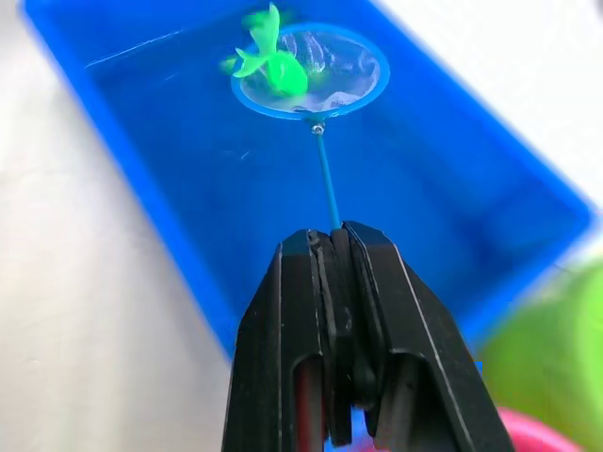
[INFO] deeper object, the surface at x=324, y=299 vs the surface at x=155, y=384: surface at x=155, y=384
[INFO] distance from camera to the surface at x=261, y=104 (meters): 0.183
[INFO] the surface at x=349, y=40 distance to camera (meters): 0.198
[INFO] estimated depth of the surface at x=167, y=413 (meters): 0.177
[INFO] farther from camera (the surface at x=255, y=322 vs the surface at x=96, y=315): surface at x=96, y=315
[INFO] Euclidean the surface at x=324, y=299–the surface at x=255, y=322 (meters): 0.012
